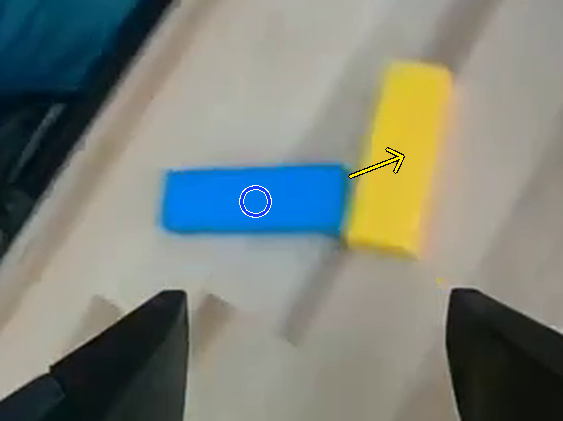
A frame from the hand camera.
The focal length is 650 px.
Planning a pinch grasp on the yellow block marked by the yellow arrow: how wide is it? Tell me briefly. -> Probably around 3 cm.
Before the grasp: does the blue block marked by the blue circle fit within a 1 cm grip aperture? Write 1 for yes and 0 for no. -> 0
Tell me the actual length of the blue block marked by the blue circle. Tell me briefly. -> About 8 cm, I think.
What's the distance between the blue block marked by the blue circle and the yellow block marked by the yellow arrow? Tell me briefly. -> Somewhere around 6 cm.
